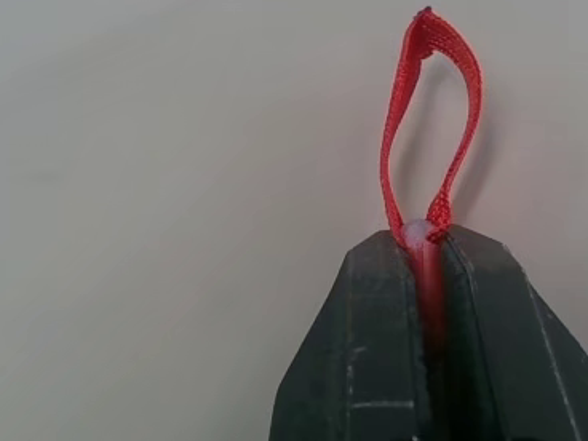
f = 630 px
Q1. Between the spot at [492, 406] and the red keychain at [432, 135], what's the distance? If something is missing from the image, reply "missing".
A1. approx. 6.2 centimeters

